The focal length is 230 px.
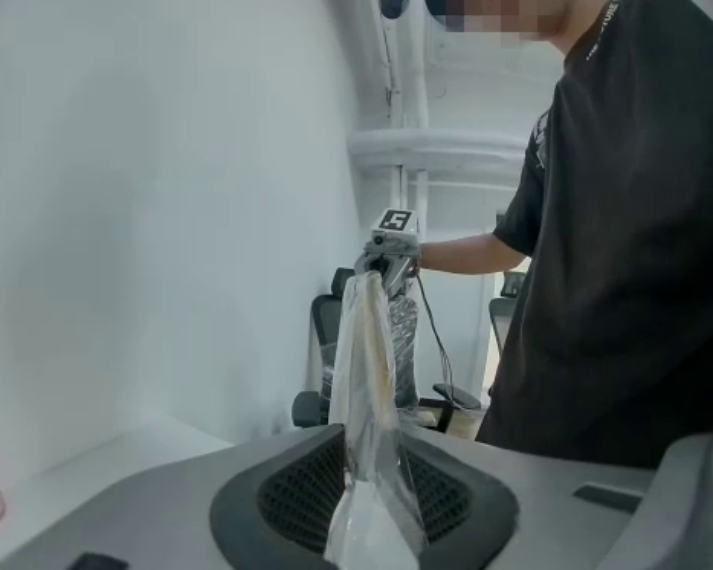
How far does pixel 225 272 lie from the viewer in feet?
1.831

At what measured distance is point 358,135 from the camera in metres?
1.510

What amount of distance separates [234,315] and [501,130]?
7.819 ft

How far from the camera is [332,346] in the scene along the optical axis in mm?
1028

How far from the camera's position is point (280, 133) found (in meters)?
0.755

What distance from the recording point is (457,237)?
6.219ft

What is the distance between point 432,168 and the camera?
167.1 centimetres

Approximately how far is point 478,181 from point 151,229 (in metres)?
2.280

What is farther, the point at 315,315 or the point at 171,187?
the point at 315,315

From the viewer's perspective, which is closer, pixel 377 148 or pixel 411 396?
pixel 411 396

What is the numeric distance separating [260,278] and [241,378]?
1.024 feet

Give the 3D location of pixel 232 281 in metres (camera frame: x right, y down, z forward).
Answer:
(-0.334, -0.014, 0.586)

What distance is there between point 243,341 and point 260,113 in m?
0.714

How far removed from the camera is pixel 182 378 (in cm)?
41.1

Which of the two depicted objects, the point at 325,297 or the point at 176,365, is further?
the point at 325,297

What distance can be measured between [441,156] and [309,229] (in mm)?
1192

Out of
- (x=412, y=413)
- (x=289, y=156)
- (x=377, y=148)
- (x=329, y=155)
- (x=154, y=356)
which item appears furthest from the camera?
(x=377, y=148)

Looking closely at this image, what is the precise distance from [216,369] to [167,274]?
26.7 cm

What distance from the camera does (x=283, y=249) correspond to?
0.840 m

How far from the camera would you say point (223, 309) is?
55.1cm

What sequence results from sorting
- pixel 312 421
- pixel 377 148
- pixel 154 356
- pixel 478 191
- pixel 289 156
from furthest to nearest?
pixel 478 191
pixel 377 148
pixel 289 156
pixel 312 421
pixel 154 356

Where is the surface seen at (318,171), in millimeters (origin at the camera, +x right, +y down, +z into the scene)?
(-191, -573, 1116)

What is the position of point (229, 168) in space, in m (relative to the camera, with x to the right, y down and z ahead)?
(-0.333, -0.315, 0.547)
